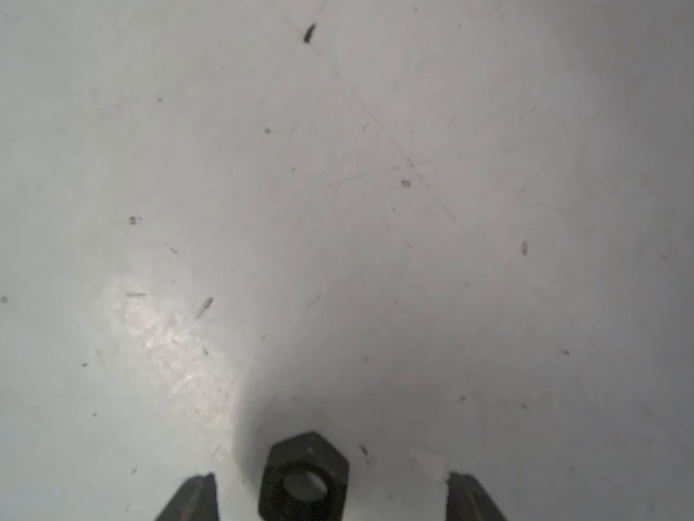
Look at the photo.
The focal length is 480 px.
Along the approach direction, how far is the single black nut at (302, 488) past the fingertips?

I'd say 0.7 cm.

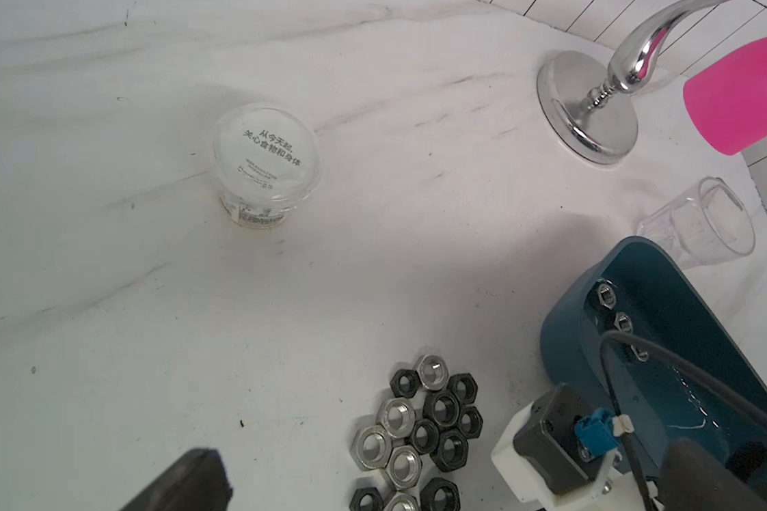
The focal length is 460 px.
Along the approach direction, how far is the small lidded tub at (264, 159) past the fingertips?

I'd say 21.1 cm.

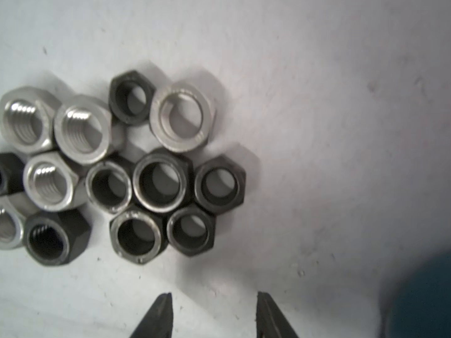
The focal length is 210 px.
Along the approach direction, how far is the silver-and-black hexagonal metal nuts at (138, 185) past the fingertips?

I'd say 1.4 cm.

